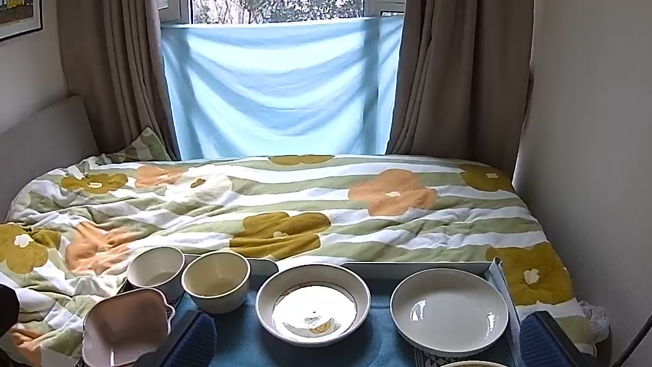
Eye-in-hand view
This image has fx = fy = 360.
Q1. The bowl near 311,305 — how wide is it in reality? [metres]
A1. 0.176m

Q2. I want to know how far the floral quilt near 66,242 is from the blue cloth near 252,88. [metres]
A2. 1.109m

Q3. How much distance lies between the bowl near 311,305 and the cream plate near 445,310, point to point? [metres]
A3. 0.214m

